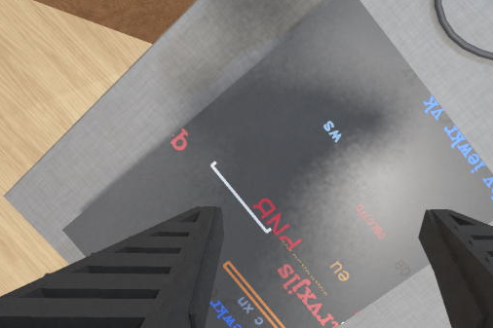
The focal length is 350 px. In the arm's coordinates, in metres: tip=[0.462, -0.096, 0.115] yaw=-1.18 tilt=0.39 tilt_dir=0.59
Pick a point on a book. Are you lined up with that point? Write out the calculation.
Book: at (308, 177)
Where the gripper would land: (316, 149)
Gap right in the image ~ -0.005 m
Gap up in the image ~ -0.017 m
Image right, in the arm's axes = (cos(yaw), sin(yaw)) = (cos(-1.18), sin(-1.18)) = (0.381, -0.925)
Image up, in the arm's axes = (-sin(yaw), cos(yaw)) = (0.925, 0.381)
Move = gap right * image right + gap up * image up = -0.005 * (0.381, -0.925) + (-0.017) * (0.925, 0.381) = (-0.018, -0.002) m
Target = tip + move = (0.462, -0.096) + (-0.018, -0.002) = (0.444, -0.098) m
Length of the move = sqrt((-0.018)**2 + (-0.002)**2) = 0.018 m
Lined up (within 0.02 m)? 0.018 < 0.02, so yes
